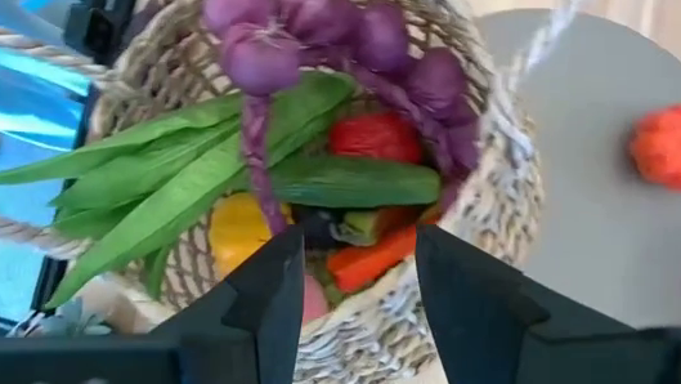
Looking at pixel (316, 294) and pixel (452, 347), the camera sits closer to pixel (452, 347).
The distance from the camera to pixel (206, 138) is 29 cm.
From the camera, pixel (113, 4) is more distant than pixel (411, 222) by 10 cm.
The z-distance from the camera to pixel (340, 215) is 36 cm.
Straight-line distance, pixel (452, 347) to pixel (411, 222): 28 cm.
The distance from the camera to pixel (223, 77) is 34 cm.
